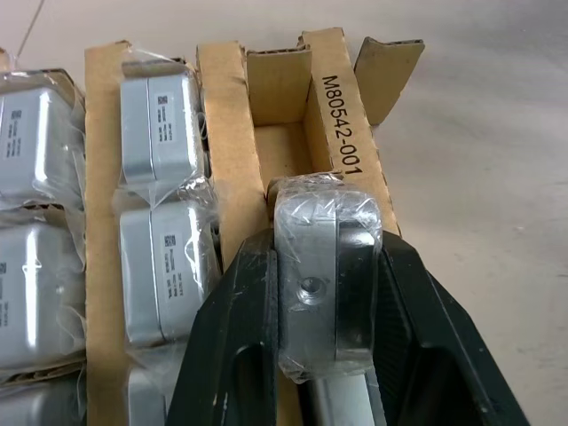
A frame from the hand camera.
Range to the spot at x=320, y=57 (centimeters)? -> Somewhere near 13.9 cm.
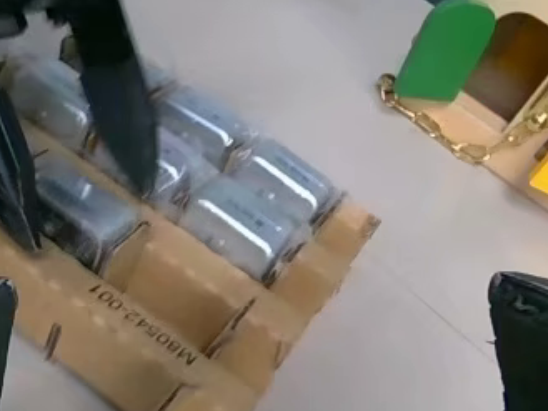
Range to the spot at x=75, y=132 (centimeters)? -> Somewhere near 26.4 cm.
